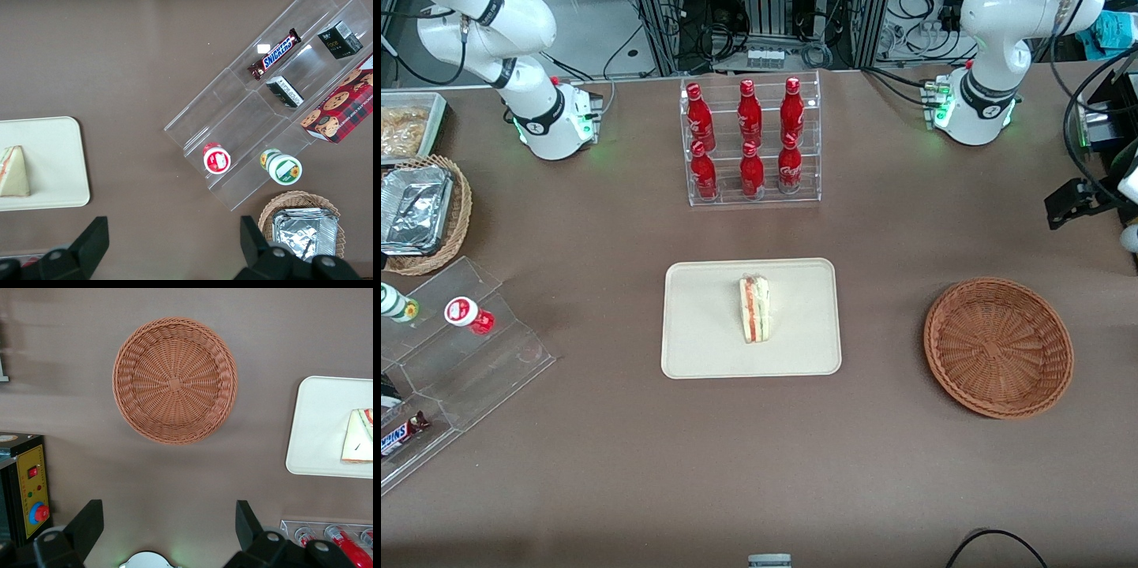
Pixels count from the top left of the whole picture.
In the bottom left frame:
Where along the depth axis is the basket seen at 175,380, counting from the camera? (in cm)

Roughly 56.6 cm

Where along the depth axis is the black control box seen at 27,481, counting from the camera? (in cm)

Roughly 56.9 cm

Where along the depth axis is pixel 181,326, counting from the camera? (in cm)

Roughly 50.1 cm

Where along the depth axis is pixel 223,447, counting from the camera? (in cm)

Roughly 62.1 cm

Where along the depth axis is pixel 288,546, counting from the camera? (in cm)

Roughly 10.1 cm

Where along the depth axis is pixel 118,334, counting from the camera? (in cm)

Roughly 55.7 cm

